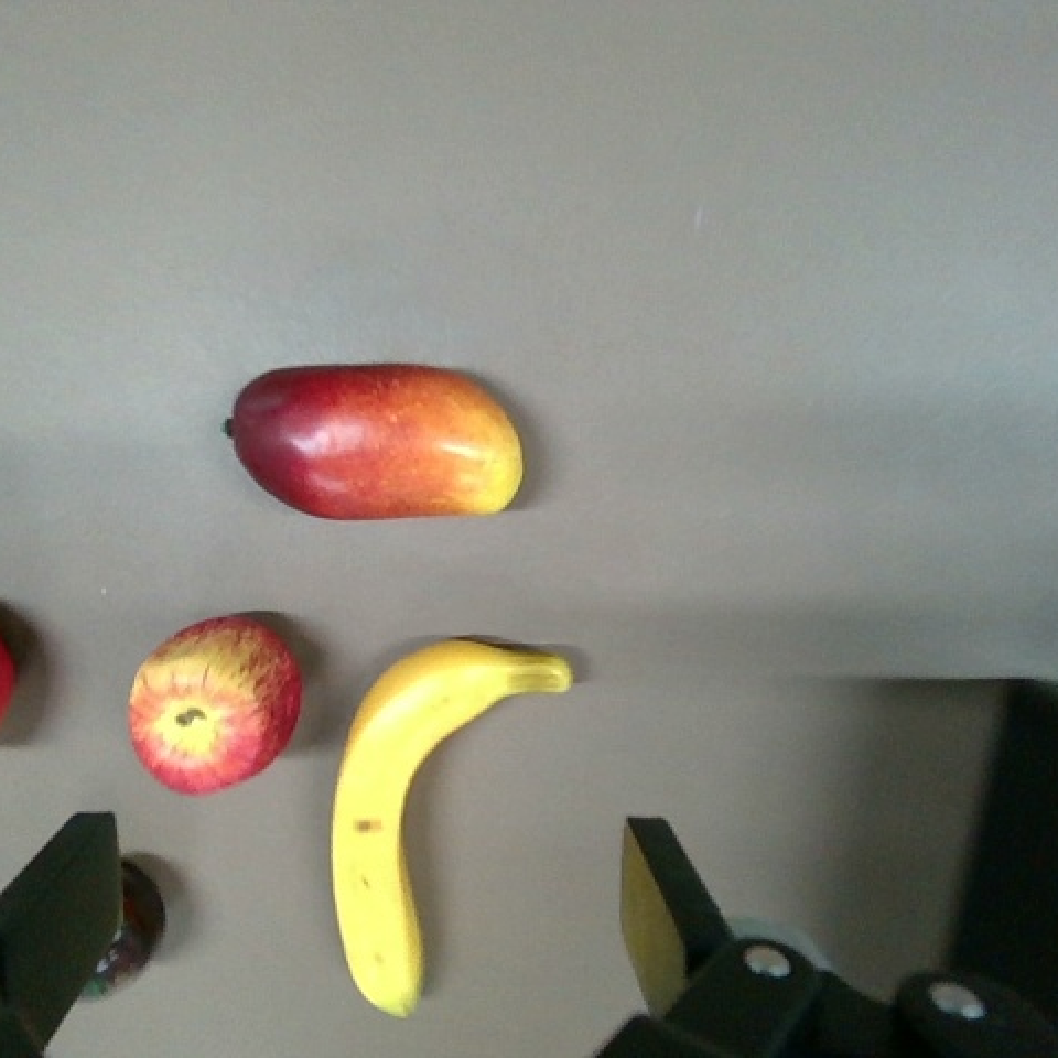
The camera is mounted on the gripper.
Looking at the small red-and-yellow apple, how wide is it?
Around 7.6 centimeters.

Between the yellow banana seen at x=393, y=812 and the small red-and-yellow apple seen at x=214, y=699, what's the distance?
Around 9.3 centimeters.

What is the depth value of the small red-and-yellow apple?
Around 34.6 centimeters.

